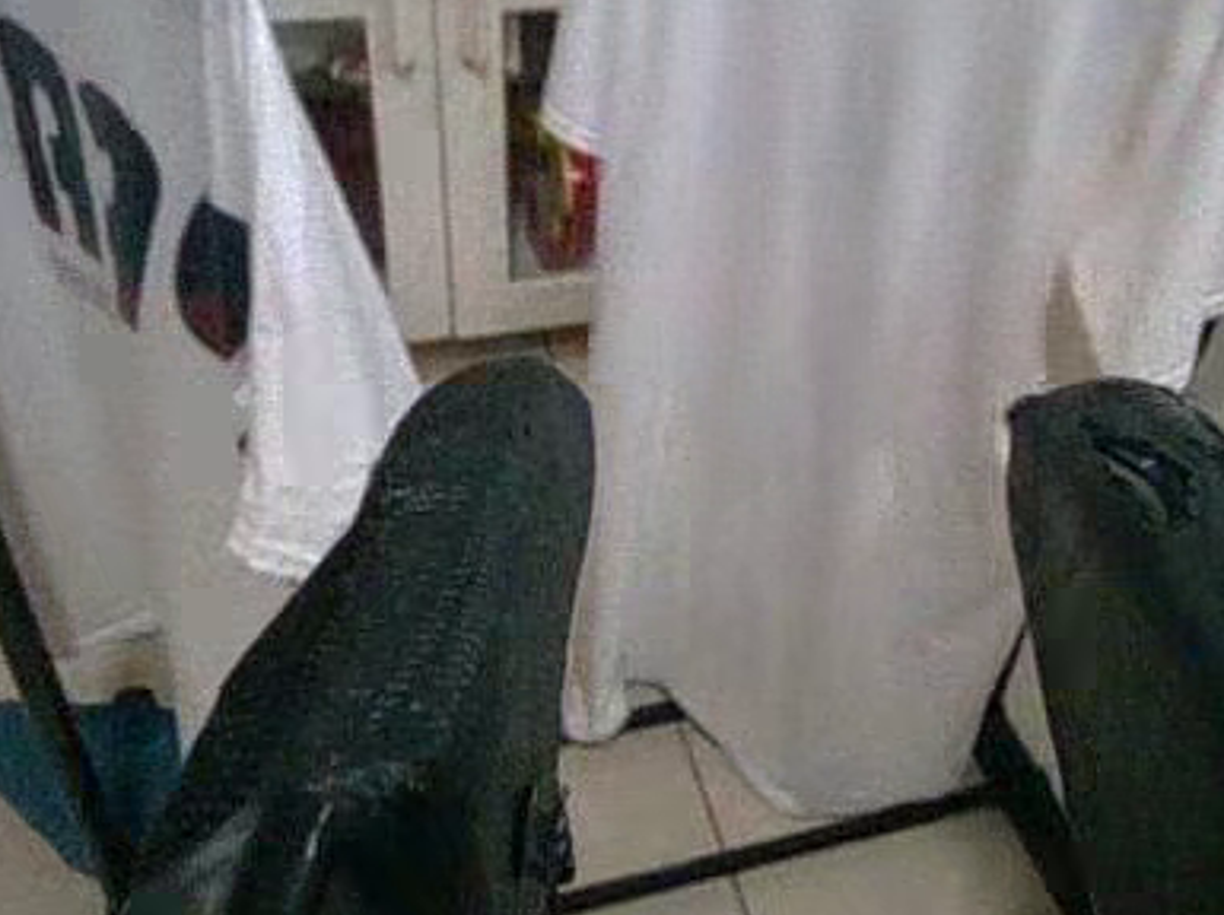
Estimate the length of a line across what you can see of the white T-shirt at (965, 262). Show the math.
Physical span ~ 34.6 cm
Edges: (604, 185), (1210, 315)
Apparent span = sqrt((1210 - 604)**2 + (315 - 185)**2) = 620 px
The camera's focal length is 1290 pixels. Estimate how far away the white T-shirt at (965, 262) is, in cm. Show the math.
Distance from the camera = focal length * physical span / apparent span = 1290 * 34.6 / 620 = 72.0 cm
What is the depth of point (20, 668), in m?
0.75
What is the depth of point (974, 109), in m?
0.67
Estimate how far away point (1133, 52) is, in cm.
61.6
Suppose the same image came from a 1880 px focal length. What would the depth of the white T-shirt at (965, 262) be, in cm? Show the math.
Distance from the camera = focal length * physical span / apparent span = 1880 * 34.6 / 620 = 104.9 cm
